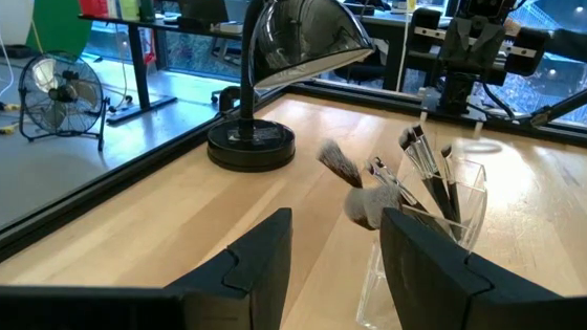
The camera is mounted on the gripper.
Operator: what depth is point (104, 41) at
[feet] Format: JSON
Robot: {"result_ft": 12.3}
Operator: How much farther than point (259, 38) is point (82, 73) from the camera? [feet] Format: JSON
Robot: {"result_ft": 7.3}
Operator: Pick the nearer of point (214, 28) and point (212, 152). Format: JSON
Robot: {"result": "point (212, 152)"}
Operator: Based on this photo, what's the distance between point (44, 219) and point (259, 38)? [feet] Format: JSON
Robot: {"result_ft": 0.9}
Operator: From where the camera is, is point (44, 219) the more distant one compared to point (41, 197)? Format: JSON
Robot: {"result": false}
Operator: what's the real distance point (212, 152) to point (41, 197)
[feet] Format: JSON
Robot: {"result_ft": 6.4}
